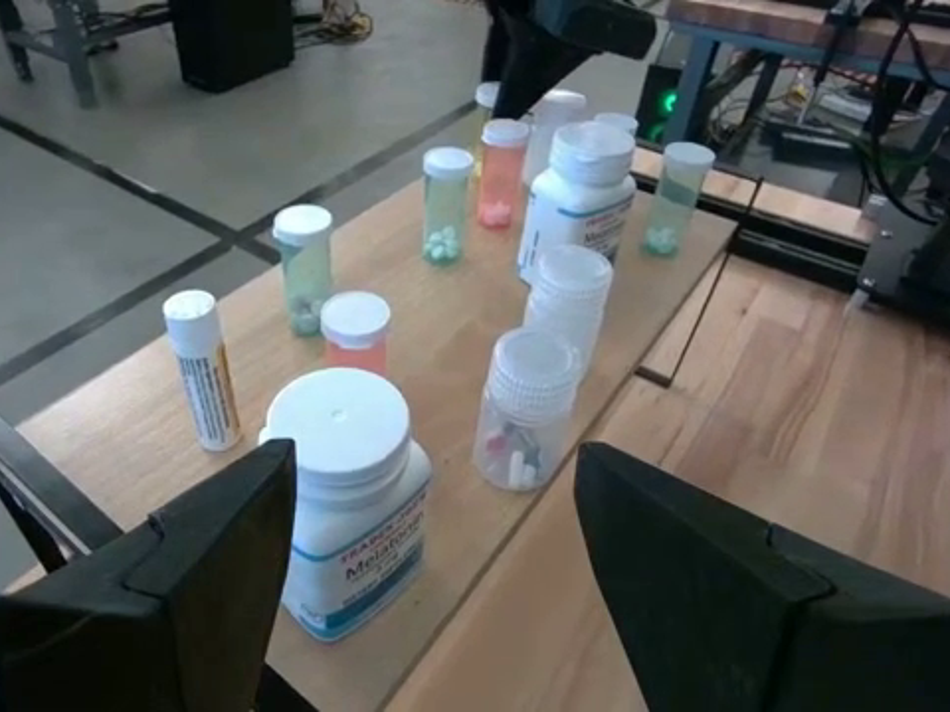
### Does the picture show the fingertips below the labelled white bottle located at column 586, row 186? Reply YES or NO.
YES.

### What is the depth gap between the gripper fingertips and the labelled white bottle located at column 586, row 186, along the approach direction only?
8.9 inches or so.

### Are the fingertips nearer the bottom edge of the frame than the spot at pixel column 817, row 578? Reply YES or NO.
NO.

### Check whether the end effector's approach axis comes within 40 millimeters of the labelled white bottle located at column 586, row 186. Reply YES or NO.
NO.

